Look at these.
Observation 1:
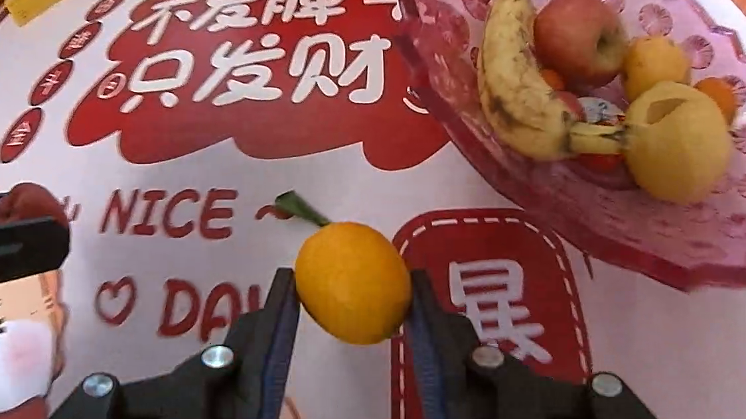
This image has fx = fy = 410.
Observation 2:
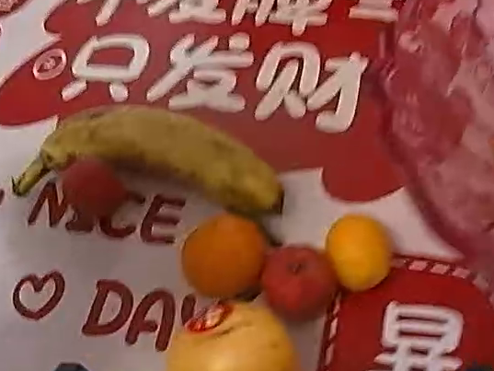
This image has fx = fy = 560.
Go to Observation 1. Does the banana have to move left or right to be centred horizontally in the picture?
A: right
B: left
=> B
